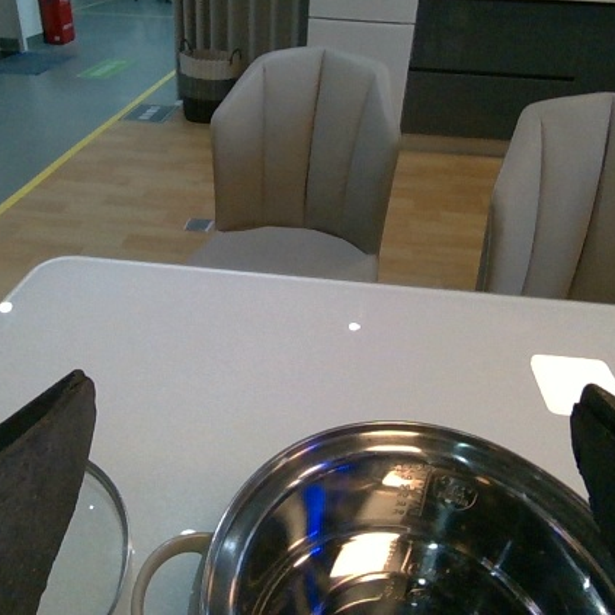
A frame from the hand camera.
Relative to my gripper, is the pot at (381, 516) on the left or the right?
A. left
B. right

B

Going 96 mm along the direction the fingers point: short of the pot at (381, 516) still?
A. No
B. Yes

B

